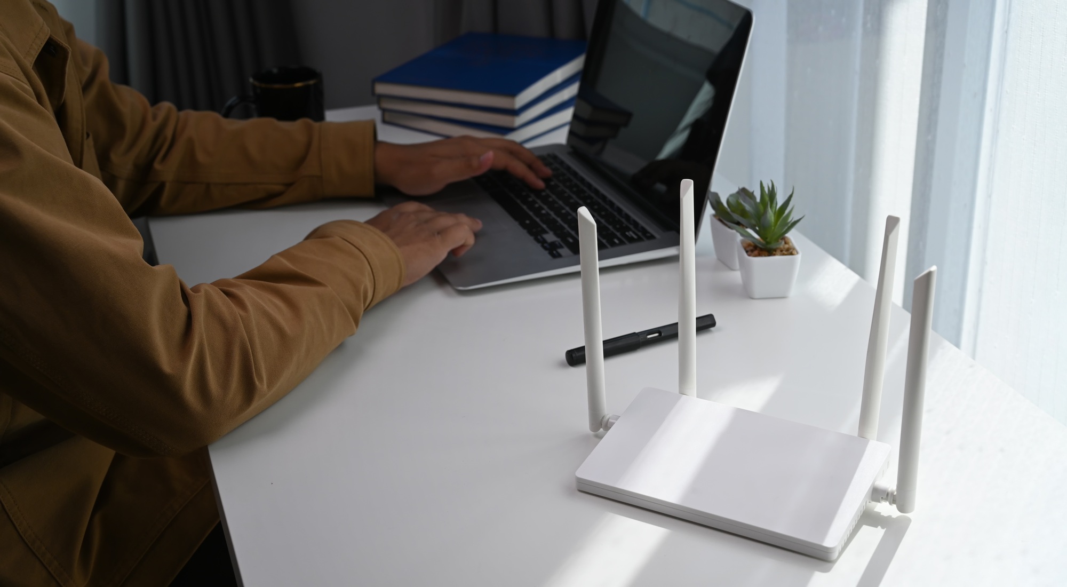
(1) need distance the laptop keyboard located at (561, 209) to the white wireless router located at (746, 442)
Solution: 37.4cm
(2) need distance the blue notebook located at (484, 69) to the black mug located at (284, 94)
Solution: 23.0cm
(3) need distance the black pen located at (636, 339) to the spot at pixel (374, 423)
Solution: 19.9cm
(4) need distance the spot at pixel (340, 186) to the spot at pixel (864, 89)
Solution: 51.9cm
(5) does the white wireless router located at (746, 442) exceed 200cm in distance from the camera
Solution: no
